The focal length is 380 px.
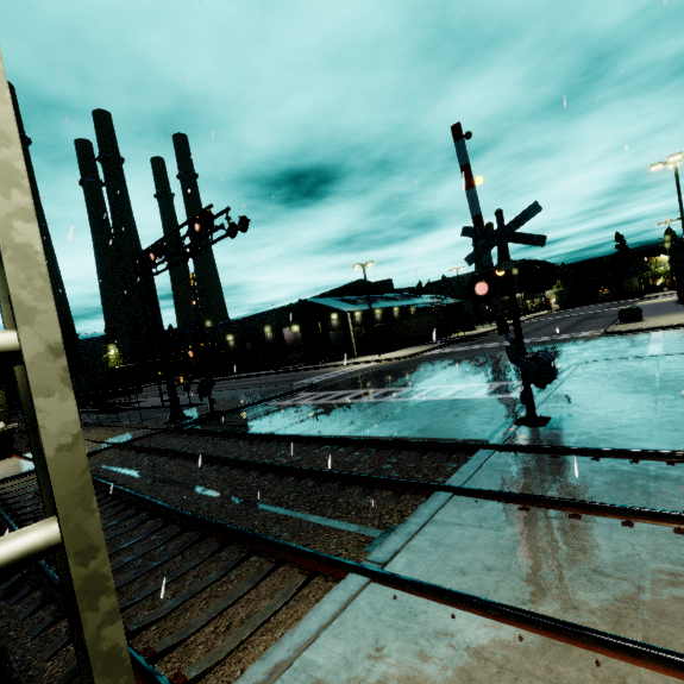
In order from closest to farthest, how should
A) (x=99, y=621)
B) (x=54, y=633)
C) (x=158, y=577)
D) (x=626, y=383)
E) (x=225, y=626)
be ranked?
(x=99, y=621) < (x=225, y=626) < (x=54, y=633) < (x=158, y=577) < (x=626, y=383)

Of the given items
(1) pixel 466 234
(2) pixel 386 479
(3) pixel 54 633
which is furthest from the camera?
(1) pixel 466 234

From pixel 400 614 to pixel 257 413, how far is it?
54.3 ft

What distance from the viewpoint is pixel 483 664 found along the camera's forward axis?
3097 mm

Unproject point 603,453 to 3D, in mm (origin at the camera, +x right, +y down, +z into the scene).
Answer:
(4576, 1964, 6593)

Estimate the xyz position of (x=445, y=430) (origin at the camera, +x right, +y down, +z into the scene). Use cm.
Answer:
(296, 253, 1078)

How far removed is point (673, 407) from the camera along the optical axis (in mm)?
8472

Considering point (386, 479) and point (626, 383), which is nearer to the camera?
point (386, 479)

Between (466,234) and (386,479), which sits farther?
(466,234)

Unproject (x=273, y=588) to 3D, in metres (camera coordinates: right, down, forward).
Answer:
(-0.89, 3.20, 4.84)

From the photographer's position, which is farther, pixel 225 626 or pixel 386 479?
pixel 386 479

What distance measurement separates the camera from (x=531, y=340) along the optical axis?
3104 centimetres

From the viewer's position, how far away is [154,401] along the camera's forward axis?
35285mm

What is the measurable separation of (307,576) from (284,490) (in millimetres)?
3461

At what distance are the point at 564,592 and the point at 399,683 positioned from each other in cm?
188

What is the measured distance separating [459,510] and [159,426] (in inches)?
697

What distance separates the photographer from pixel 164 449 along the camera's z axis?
13355 millimetres

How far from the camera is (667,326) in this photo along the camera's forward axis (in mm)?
23027

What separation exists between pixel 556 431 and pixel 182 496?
8733 millimetres

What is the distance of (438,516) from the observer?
5.58 metres

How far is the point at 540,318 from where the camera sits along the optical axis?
65.8m

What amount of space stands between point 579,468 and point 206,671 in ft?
19.9

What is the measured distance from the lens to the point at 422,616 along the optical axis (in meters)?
3.72
